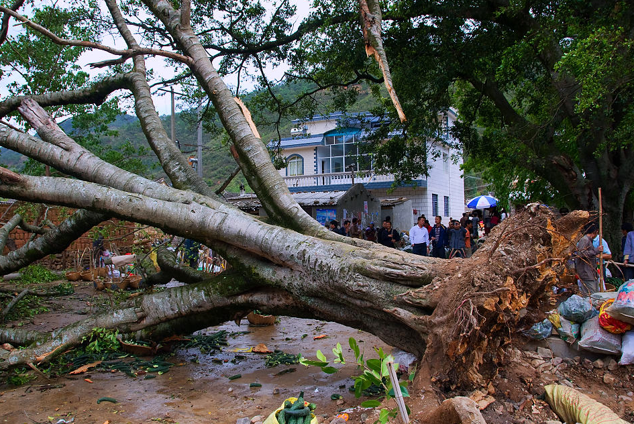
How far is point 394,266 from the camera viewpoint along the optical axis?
3.61 metres

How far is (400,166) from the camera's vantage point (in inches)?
429

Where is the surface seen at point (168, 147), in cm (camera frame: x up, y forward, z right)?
(86, 589, -197)

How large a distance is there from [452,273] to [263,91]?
867cm

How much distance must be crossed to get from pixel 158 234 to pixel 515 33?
44.6 feet

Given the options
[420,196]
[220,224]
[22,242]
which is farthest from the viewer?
[420,196]

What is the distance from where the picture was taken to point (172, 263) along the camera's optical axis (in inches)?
249

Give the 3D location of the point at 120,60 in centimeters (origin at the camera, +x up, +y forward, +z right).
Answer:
(179, 527, -233)

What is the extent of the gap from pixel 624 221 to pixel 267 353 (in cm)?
995

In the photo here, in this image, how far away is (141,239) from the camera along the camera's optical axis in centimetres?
1343

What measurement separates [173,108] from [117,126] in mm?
34460

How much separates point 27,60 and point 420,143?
10.5 metres

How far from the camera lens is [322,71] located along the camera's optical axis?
9469 millimetres

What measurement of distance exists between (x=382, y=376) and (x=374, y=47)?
2874mm

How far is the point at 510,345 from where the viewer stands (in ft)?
10.8

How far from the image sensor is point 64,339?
4.87 m

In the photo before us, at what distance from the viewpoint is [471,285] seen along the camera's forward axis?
300cm

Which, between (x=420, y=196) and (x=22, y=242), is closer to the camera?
(x=22, y=242)

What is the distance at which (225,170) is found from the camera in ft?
135

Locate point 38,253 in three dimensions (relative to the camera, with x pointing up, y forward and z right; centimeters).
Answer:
(-55, 600, -374)

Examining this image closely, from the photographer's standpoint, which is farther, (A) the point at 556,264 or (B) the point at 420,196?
(B) the point at 420,196

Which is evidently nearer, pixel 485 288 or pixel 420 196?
pixel 485 288

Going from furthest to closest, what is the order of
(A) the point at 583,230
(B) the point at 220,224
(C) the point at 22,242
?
1. (C) the point at 22,242
2. (B) the point at 220,224
3. (A) the point at 583,230
